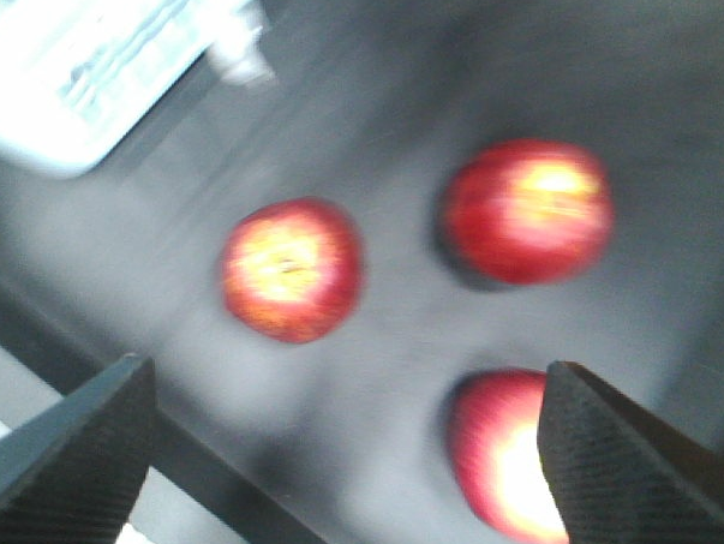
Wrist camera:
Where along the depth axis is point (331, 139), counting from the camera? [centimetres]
Approximately 33 cm.
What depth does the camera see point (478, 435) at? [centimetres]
Maybe 29 cm.
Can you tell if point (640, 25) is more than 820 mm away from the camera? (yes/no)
no
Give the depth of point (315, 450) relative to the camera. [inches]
13 in from the camera.
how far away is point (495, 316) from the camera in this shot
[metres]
About 0.33 m from the camera.
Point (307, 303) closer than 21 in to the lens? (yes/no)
yes
